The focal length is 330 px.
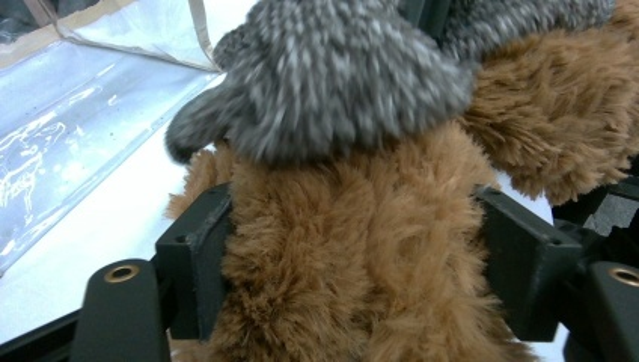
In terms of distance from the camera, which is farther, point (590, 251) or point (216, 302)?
point (590, 251)

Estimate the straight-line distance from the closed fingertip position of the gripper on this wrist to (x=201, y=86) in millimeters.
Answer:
251

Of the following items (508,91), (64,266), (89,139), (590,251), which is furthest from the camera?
(590,251)

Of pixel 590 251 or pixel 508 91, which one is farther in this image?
pixel 590 251

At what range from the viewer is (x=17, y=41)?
1.088 ft

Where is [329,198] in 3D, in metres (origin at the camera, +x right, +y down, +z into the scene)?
(0.003, 0.004, 0.080)

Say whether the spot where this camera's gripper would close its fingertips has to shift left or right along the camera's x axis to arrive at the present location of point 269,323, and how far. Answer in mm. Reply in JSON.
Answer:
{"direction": "left", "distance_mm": 22}

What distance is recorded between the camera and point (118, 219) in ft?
0.692

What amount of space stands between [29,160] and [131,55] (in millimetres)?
157

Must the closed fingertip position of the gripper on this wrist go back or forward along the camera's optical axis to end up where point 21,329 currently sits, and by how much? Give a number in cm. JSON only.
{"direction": "forward", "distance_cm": 5.4}

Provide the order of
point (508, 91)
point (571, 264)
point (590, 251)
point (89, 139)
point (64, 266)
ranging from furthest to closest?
point (590, 251) → point (89, 139) → point (64, 266) → point (508, 91) → point (571, 264)

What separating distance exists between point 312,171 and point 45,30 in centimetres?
42.2

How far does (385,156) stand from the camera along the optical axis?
0.084 meters

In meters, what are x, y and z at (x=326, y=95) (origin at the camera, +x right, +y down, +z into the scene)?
(0.002, -0.023, 0.090)

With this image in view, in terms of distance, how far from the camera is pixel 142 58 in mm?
340

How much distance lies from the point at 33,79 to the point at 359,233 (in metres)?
0.382

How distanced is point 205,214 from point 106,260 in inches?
6.21

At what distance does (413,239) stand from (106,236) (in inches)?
7.89

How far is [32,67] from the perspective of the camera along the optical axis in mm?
325

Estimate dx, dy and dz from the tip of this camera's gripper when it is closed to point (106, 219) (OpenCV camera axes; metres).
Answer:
(-0.148, 0.019, 0.098)

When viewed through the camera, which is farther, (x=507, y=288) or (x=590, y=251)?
(x=590, y=251)

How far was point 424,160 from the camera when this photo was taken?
0.085 meters

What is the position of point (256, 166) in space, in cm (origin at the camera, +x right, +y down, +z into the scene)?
(-1.6, -0.4, 8.4)

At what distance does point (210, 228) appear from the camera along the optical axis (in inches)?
2.88

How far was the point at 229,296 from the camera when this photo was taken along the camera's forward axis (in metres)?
0.079

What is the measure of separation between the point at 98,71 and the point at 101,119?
83 millimetres

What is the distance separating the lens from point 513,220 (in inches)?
3.02
